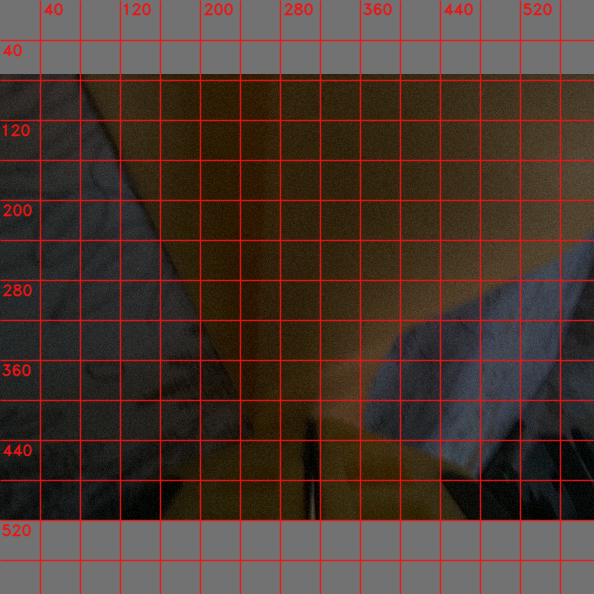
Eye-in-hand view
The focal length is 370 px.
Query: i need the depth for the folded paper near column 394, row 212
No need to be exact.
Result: 8 cm.
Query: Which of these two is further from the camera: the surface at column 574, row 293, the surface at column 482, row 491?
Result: The surface at column 574, row 293.
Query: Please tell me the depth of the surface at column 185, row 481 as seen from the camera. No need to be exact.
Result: 6 cm.
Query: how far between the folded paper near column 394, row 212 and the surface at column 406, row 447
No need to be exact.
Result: 5 cm.
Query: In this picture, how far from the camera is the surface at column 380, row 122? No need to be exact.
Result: 7 cm.
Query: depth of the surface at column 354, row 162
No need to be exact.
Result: 7 cm.
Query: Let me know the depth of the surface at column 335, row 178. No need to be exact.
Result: 7 cm.
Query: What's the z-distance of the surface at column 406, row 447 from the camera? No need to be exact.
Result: 7 cm.
